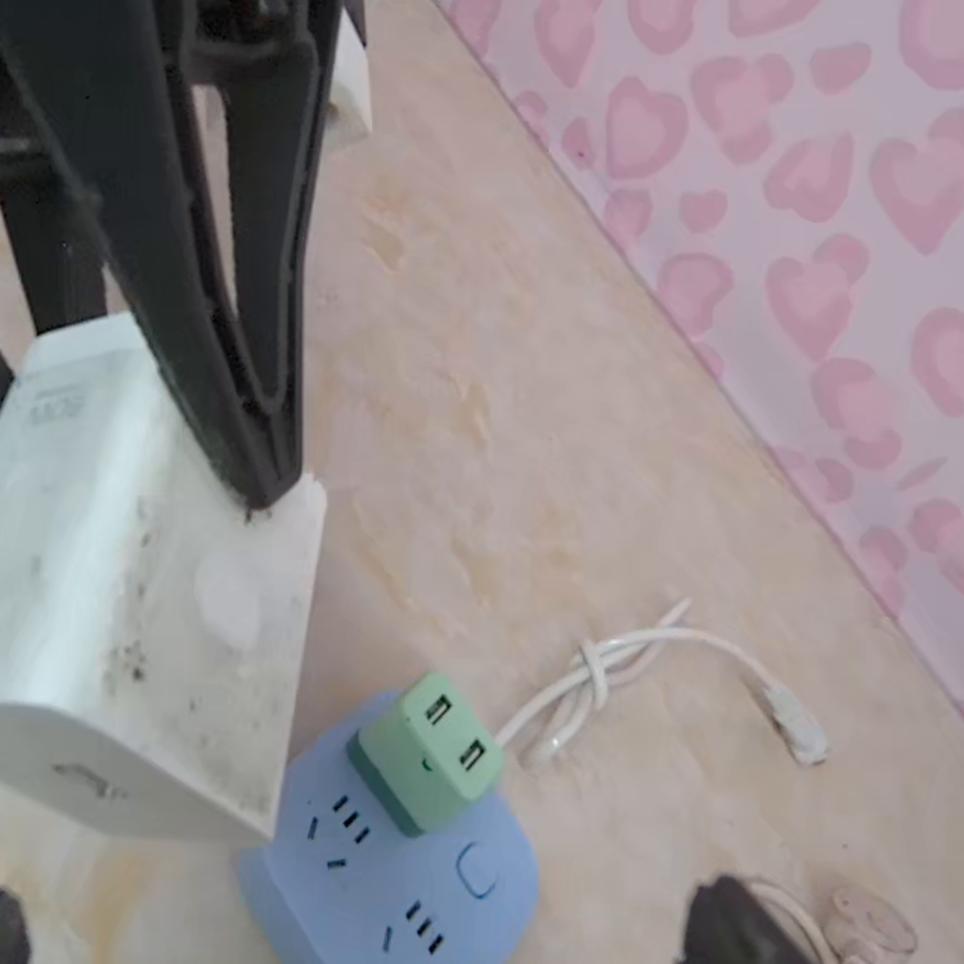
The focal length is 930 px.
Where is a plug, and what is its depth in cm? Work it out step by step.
Location: (421, 748)
Endpoints: (377, 798), (478, 717)
Size in the image = sqrt((478 - 377)^2 + (798 - 717)^2) = 129 px
Actual size ≈ 4.7 cm
Distance = focal length * actual size / size in the image = 930 * 4.7 / 129 = 33.9 cm
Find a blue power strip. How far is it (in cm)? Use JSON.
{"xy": [393, 916], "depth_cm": 32.4}
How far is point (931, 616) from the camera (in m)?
0.630
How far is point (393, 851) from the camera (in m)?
0.337
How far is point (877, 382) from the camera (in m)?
0.631
